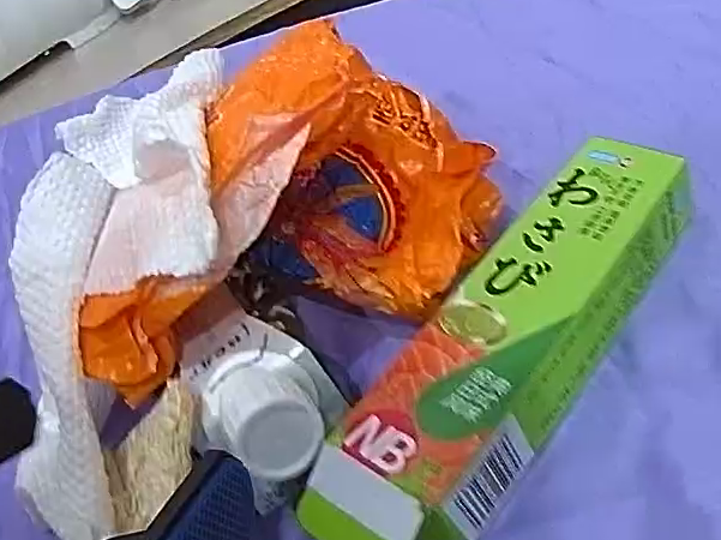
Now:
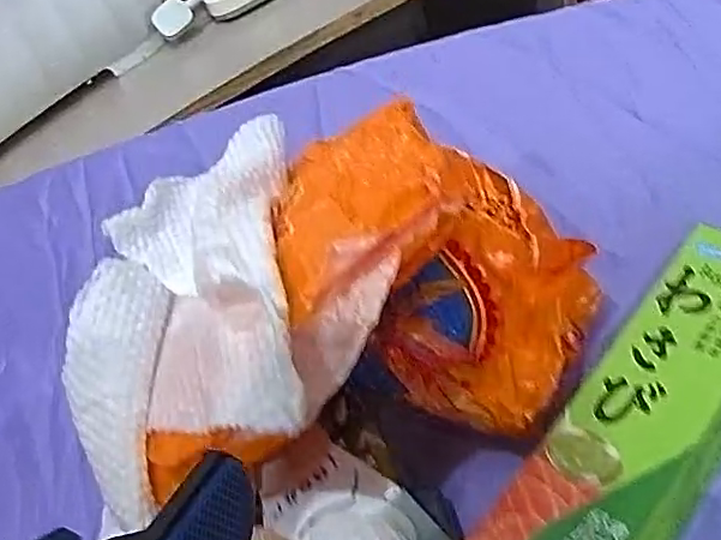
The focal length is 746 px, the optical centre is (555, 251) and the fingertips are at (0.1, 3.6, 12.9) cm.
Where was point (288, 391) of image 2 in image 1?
[205, 233]
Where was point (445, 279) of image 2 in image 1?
[359, 183]
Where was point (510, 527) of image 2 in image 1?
[402, 384]
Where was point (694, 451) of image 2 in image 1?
[574, 320]
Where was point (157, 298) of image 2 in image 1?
[100, 190]
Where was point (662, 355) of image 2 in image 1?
[550, 239]
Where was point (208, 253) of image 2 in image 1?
[146, 131]
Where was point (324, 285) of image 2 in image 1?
[243, 154]
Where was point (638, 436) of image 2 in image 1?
[523, 305]
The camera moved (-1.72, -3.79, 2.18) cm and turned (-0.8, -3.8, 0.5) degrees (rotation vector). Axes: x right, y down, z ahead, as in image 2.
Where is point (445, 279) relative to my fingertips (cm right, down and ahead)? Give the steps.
Match in image 1: (359, 183)
Lens distortion: small
Without the rotation = (359, 183) rotated by (0.8, 3.8, -0.5) degrees = (410, 175)
Shift in y = 175 - 279 = -104 px
Pixels from centre = 175 - 251 = -76 px
Depth = (focal length · move down - pixels from centre · move ahead) / shift = (746 · (-3.79) - (-76) · 2.18) / (-104) = (-2827.34 - (-165.68)) / (-104) = -2661.66 / (-104) = 25.6 cm
Right of the camera = (x - centre x) · depth / focal length = (445 - 555) · 25.6 / 746 = -3.8 cm
Down from the camera = (y - centre y) · depth / focal length = (279 - 251) · 25.6 / 746 = 1.0 cm
Offset = (right, down, depth) - fingertips = (-3.8, 1.0, 25.6) - (0.1, 3.6, 12.9) = (-3.9, -2.6, 12.7) cm
If I closed now, would that point be between the fingertips? no
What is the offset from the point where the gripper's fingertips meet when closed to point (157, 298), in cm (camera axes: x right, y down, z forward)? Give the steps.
Match in image 1: (100, 190)
Lens distortion: too large to triangulate
Depth by eye ≈ 20.7 cm
Right of the camera ≈ -12.3 cm
Down from the camera ≈ 1.5 cm
Offset = (right, down, depth) - fingertips = (-12.3, 1.5, 20.7) - (0.1, 3.6, 12.9) = (-12.4, -2.1, 7.8) cm
If I closed now, would that point be between the fingertips? no
